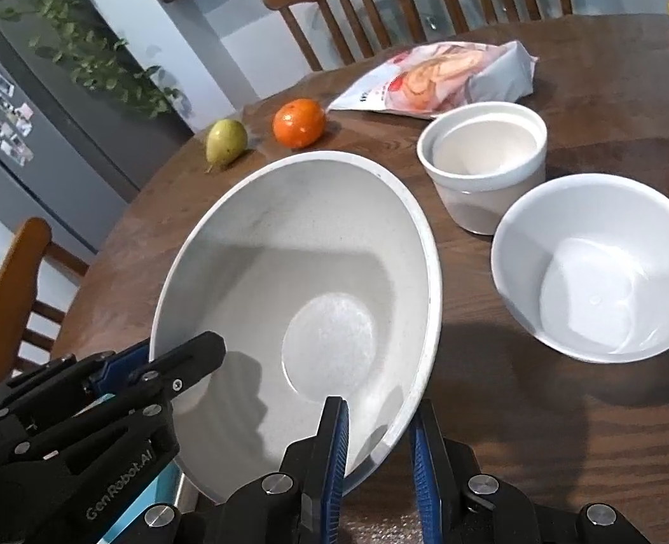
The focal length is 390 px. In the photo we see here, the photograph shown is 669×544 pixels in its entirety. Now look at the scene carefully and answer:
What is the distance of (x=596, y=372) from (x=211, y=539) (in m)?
0.194

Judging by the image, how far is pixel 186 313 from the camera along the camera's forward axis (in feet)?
0.614

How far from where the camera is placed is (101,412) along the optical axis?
111mm

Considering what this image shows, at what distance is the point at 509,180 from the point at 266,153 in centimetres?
35.2

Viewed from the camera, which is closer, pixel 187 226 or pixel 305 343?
pixel 305 343

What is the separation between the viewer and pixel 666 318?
14.4cm

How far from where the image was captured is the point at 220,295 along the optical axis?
0.194 metres

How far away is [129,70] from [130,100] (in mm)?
138

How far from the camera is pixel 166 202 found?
55.7 centimetres

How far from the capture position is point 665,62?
0.279m

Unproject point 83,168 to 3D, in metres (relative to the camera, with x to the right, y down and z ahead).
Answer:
(-0.835, -0.358, 1.077)

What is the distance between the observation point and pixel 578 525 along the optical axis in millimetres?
57

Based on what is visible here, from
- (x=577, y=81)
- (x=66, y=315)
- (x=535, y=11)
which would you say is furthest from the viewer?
(x=535, y=11)

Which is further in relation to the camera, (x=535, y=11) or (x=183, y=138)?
(x=183, y=138)

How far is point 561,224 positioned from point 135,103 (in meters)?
1.439

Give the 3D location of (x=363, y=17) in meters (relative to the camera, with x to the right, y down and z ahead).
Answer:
(0.066, -0.795, 1.035)

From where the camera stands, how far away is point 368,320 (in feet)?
0.568

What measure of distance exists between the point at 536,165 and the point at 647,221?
72 millimetres

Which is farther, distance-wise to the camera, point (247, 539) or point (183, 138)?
point (183, 138)

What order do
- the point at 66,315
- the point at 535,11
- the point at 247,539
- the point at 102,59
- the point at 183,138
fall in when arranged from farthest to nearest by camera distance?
the point at 183,138 > the point at 102,59 > the point at 535,11 > the point at 66,315 > the point at 247,539

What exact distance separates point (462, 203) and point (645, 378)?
0.148 metres

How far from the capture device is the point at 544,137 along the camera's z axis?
19.8cm

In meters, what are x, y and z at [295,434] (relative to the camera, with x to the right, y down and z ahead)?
(-0.019, 0.072, 0.165)
